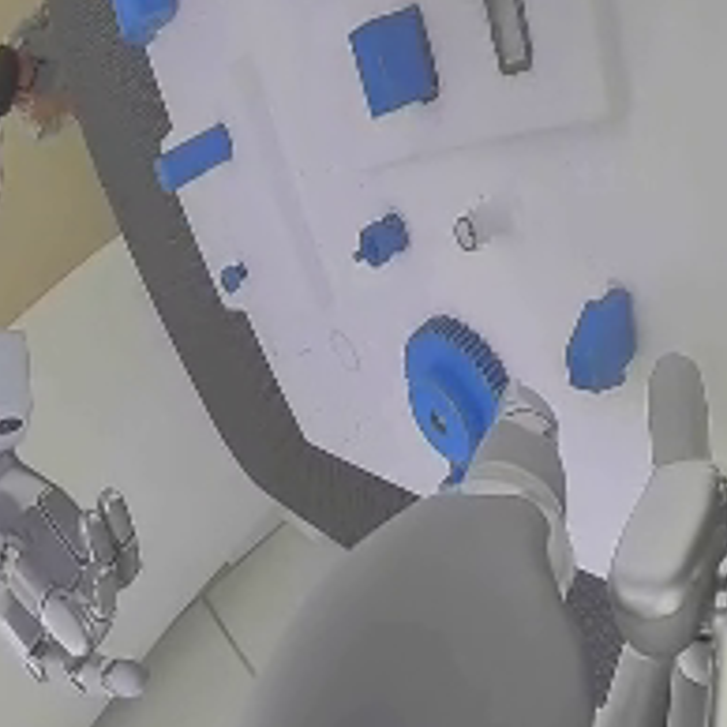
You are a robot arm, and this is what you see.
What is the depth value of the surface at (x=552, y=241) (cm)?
Roughly 14.5 cm from the viewpoint.
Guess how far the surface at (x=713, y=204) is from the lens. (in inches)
3.9 in, roughly.
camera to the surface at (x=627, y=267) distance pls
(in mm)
I'd say 126 mm.
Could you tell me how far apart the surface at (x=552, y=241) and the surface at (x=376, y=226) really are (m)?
Roughly 0.077 m.
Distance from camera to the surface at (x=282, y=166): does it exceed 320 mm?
no
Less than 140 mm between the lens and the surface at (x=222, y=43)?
no
